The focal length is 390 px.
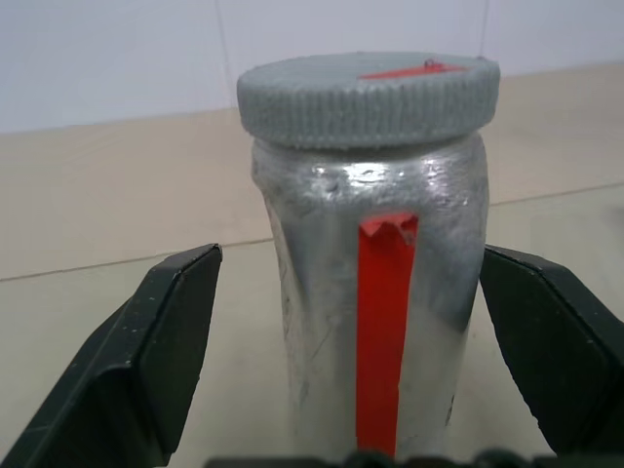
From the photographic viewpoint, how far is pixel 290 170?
0.06 metres

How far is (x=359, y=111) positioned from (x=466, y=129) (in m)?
0.02

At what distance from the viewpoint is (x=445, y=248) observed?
6.6 cm

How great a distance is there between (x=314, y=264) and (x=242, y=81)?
3.4 centimetres

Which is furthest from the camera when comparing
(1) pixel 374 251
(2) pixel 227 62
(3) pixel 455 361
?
(2) pixel 227 62

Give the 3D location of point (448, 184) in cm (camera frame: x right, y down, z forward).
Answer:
(2.2, -0.8, 6.2)

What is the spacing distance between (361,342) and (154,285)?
3.9cm

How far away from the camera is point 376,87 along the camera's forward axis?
55mm

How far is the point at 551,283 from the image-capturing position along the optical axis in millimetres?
71

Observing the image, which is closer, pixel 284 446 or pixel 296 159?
pixel 296 159

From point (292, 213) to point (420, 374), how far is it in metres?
0.04

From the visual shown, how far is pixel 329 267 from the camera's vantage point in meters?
0.07

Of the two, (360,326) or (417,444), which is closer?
(360,326)

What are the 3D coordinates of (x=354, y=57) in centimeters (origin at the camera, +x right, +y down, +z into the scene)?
(0.9, -3.7, 7.9)

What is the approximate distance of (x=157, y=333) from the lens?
62 mm

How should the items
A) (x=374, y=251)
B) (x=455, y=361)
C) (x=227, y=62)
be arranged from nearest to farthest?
(x=374, y=251)
(x=455, y=361)
(x=227, y=62)

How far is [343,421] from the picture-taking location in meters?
0.08

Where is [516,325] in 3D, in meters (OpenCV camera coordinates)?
(0.043, 0.019, 0.080)

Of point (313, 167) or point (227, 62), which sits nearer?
point (313, 167)

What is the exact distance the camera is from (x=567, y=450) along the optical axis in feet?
0.22

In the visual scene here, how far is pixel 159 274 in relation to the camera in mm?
73

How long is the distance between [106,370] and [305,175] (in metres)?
0.04

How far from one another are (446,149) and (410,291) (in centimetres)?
2.5
